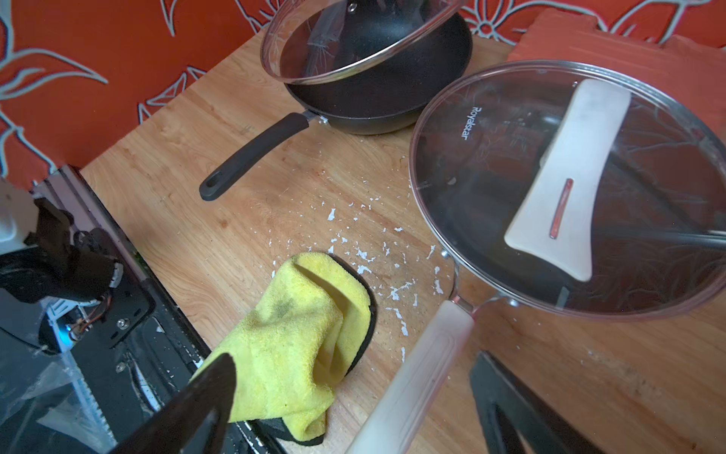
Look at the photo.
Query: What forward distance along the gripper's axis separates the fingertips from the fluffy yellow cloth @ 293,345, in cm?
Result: About 10.9 centimetres
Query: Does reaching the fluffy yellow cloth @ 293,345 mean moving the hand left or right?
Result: Left
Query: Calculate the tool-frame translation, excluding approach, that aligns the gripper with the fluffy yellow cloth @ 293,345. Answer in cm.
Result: Left 6.2 centimetres; down 12.5 centimetres
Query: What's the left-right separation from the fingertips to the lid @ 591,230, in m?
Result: Right 0.177 metres
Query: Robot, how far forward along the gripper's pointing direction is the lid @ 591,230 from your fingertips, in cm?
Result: About 10.7 centimetres
